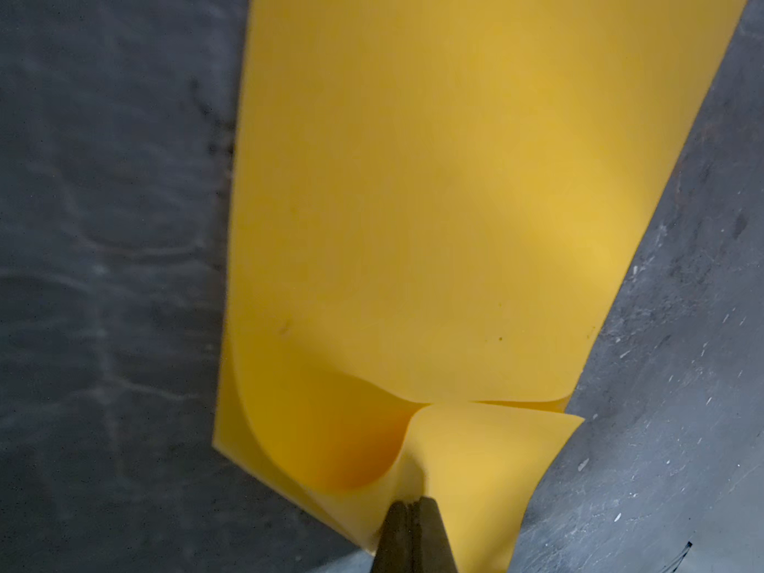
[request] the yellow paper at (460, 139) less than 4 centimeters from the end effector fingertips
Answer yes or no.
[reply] No
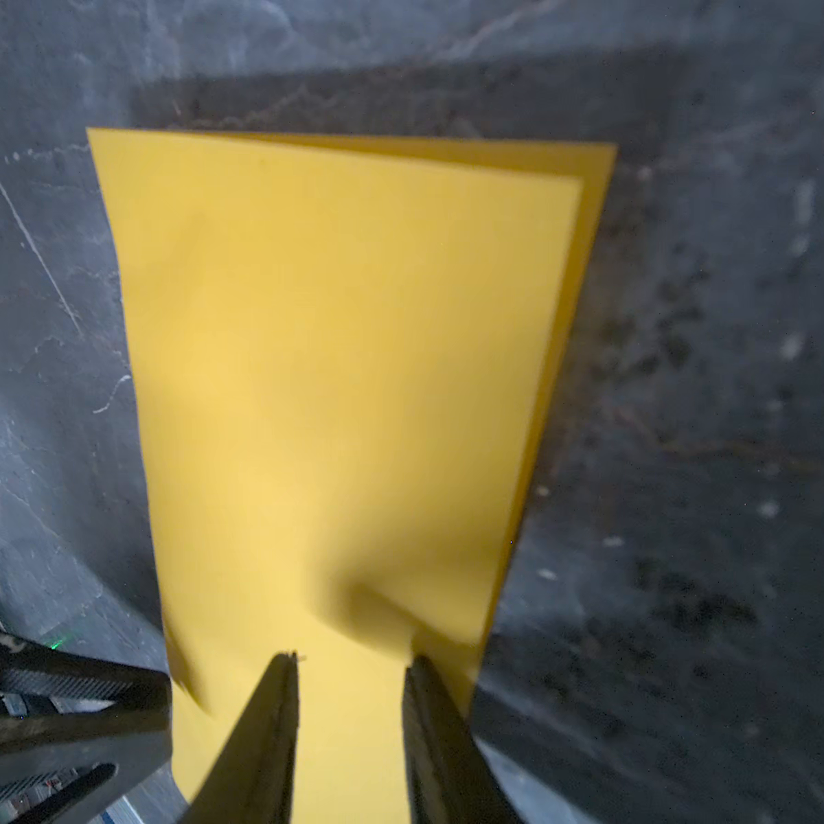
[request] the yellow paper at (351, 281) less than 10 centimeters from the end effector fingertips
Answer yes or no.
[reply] Yes
